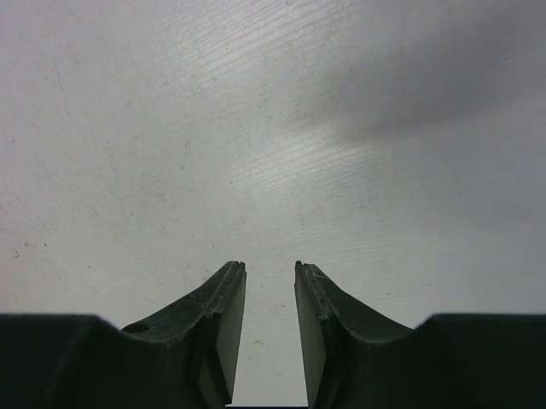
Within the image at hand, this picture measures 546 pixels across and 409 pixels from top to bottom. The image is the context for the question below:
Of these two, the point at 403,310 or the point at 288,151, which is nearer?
the point at 288,151

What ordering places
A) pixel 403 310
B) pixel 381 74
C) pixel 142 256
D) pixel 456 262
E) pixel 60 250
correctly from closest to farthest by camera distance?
pixel 381 74 < pixel 456 262 < pixel 403 310 < pixel 142 256 < pixel 60 250

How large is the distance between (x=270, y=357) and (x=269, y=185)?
7.60 inches

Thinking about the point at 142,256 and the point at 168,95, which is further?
the point at 142,256

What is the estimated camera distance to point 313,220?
9.33 inches

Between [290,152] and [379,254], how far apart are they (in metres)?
0.10

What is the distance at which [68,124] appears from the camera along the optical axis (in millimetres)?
245

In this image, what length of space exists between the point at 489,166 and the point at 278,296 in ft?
0.59

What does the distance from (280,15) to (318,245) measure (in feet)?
0.50

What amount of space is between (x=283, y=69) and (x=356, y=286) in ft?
0.55

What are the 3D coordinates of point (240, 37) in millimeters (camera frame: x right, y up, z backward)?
(-17, 93, -187)

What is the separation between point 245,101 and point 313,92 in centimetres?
4.2

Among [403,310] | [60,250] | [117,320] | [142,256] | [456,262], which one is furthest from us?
[117,320]

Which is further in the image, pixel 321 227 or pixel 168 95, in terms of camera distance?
pixel 321 227

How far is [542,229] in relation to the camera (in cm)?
20.0

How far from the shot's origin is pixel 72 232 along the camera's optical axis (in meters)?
0.31

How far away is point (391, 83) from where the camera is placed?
18.1cm

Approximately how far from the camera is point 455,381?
0.03 meters

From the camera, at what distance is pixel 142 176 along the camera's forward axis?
25.4 cm

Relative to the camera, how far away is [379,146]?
0.20 m

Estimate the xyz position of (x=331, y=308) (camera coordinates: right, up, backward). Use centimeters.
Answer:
(1.5, -2.7, -8.4)

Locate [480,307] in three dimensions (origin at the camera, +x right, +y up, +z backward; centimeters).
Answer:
(15.1, -7.5, -24.0)

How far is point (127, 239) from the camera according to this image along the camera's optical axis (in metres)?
0.29
